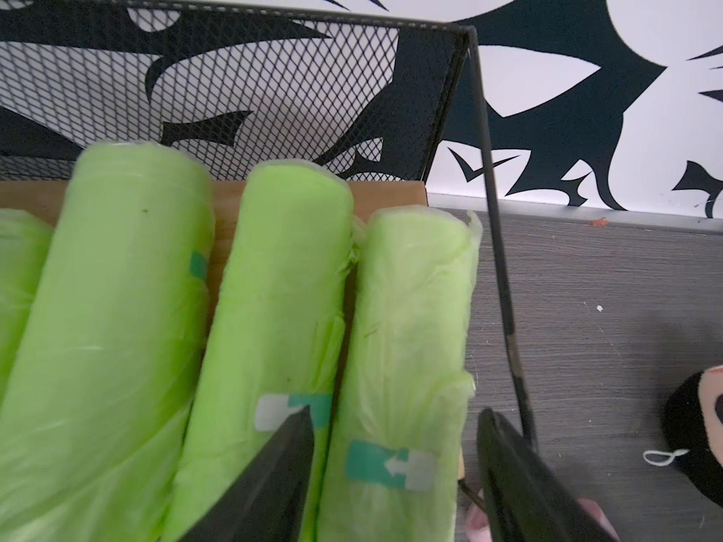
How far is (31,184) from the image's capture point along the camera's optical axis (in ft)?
0.542

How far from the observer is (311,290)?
11.4 centimetres

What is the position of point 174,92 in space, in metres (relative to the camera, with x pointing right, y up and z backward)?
(-0.165, 0.149, -0.282)

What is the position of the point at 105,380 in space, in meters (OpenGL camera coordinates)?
(-0.077, -0.031, -0.101)

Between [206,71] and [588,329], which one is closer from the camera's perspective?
[206,71]

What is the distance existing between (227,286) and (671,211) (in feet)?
1.939

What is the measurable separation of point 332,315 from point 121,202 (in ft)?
0.279

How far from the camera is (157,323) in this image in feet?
0.360

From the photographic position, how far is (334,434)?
0.104m

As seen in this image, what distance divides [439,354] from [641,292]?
41.1cm

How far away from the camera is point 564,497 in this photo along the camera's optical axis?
0.063m

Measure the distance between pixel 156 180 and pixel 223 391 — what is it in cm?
7.9

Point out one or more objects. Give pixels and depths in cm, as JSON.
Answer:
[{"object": "outermost green roll", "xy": [412, 328], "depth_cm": 10.6}]

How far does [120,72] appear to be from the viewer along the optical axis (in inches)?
10.53

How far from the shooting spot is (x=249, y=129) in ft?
1.035

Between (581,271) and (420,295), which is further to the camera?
(581,271)

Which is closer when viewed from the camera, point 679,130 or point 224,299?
point 224,299

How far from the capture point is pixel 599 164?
1.076 feet
